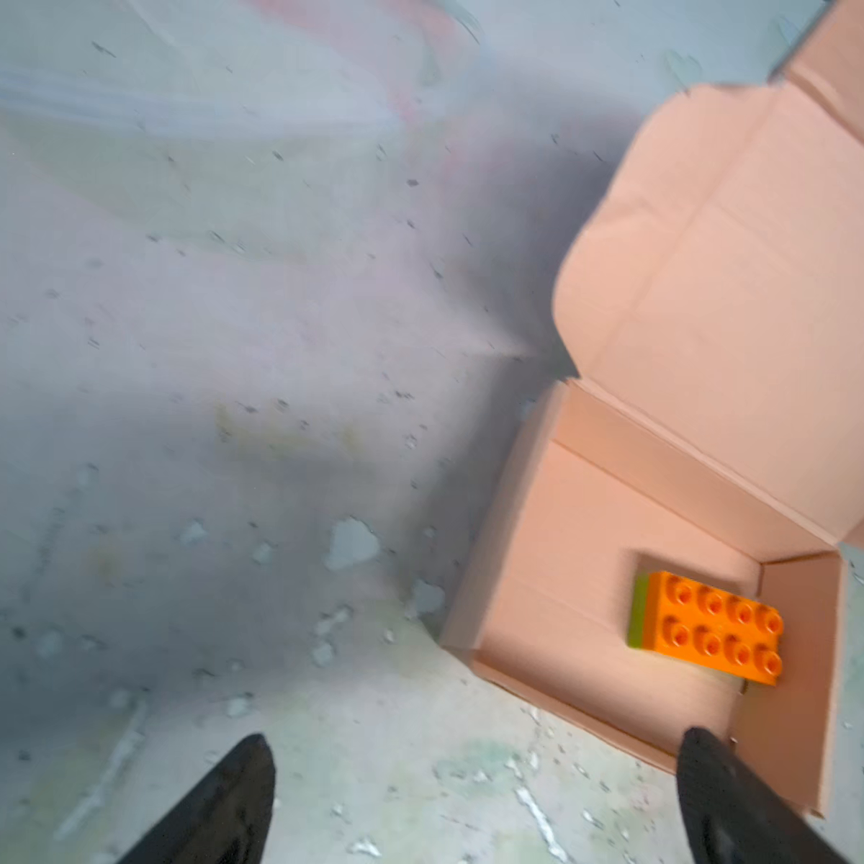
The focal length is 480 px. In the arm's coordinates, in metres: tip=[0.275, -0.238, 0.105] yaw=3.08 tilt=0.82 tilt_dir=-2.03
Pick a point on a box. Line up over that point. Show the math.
Box: at (862, 241)
Where the gripper would land: (367, 688)
Error right in the image ≈ 0.134 m
Error up in the image ≈ 0.136 m
Image right, in the arm's axes = (cos(yaw), sin(yaw)) = (cos(3.08), sin(3.08)) = (-0.998, 0.062)
Image up, in the arm's axes = (-sin(yaw), cos(yaw)) = (-0.062, -0.998)
Move = error right × image right + error up × image up = 0.134 × (-0.998, 0.062) + 0.136 × (-0.062, -0.998) = (-0.142, -0.127) m
Target = tip + move = (0.275, -0.238) + (-0.142, -0.127) = (0.133, -0.365) m
Distance to move = √((-0.142)² + (-0.127)²) = 0.191 m
Already lined up (within 0.02 m)? 0.191 ≥ 0.02, so no
